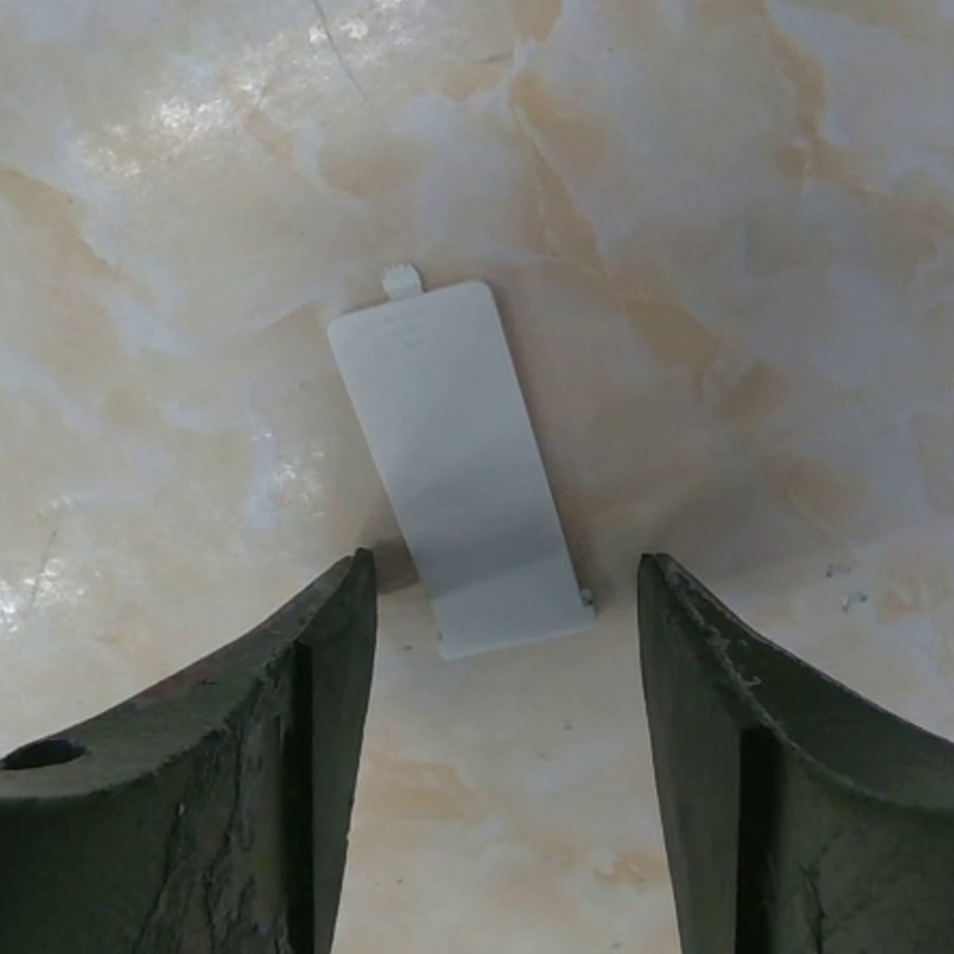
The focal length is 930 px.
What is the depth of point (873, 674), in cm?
16.1
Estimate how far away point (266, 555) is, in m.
0.150
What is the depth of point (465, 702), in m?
0.163
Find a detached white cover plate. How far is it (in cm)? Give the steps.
Pixel: (418, 349)
Edges: (384, 484), (532, 434)
Apparent size = √((532 − 384)² + (484 − 434)²) = 156 px
Actual size ≈ 2.4 cm
Depth = focal length × actual size ÷ apparent size = 930 × 2.4 ÷ 156 = 14.3 cm
